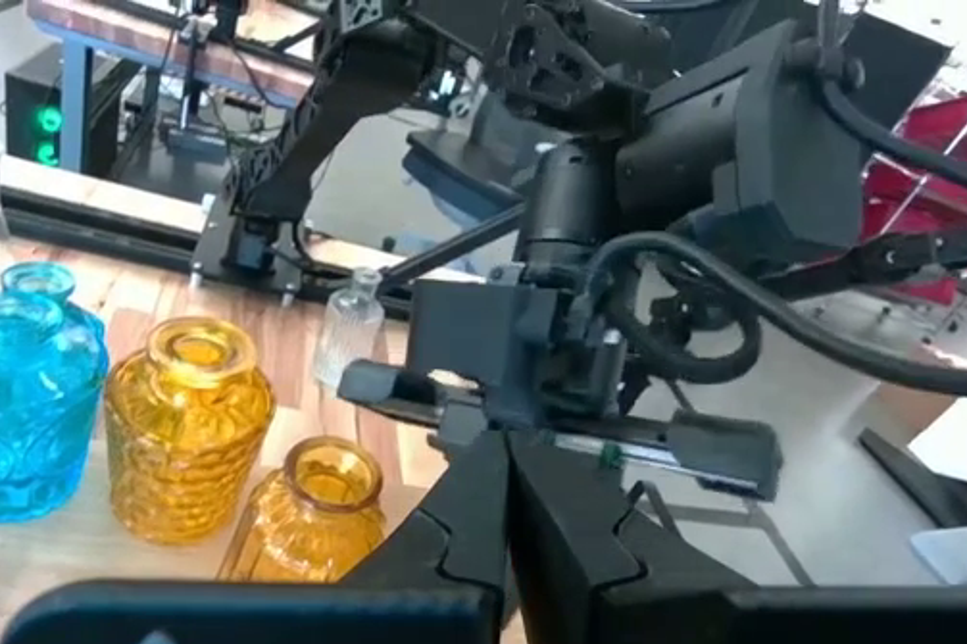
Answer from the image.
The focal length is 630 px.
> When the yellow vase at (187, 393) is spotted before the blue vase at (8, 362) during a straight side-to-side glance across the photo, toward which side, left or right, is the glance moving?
left
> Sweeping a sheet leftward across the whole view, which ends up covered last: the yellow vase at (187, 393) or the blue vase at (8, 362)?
the blue vase
